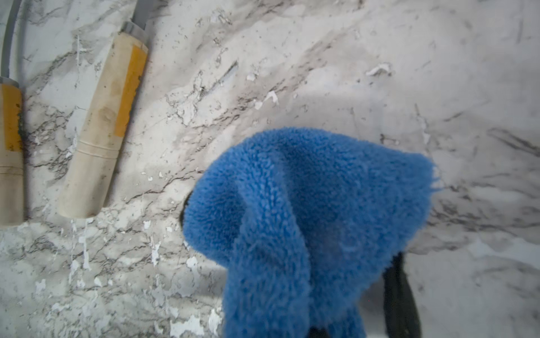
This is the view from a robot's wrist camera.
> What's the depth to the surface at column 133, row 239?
14.2 centimetres
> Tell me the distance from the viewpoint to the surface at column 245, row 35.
12.8 centimetres
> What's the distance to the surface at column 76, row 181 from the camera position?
12.9 centimetres
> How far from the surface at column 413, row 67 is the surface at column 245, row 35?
10.2 centimetres
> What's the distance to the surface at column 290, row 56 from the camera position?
11.8 centimetres
